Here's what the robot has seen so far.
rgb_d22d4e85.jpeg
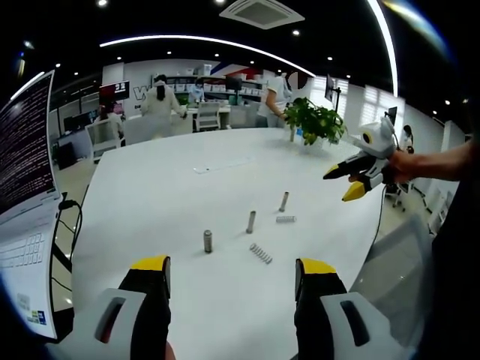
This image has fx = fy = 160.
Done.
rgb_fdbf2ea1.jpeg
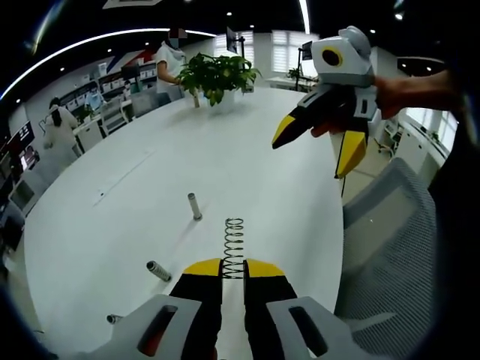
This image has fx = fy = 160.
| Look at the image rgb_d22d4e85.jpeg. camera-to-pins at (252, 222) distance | 0.33 meters |
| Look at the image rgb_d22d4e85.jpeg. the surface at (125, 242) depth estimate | 0.28 meters |
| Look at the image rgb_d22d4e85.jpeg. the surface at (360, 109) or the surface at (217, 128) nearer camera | the surface at (217, 128) |
